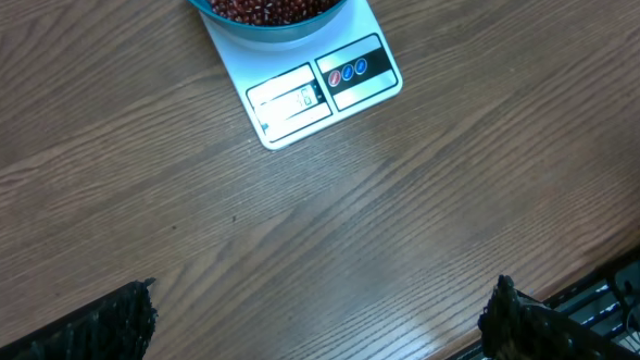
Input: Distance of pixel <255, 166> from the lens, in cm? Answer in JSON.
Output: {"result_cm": 35.0}
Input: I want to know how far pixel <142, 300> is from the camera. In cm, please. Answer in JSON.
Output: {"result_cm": 9.3}
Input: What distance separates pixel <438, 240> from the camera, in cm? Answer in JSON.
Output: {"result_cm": 35.5}
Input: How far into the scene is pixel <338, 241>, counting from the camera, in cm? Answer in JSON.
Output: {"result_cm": 35.0}
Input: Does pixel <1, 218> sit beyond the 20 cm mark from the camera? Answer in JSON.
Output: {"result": true}
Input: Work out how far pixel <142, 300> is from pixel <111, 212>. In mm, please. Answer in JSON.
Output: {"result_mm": 292}
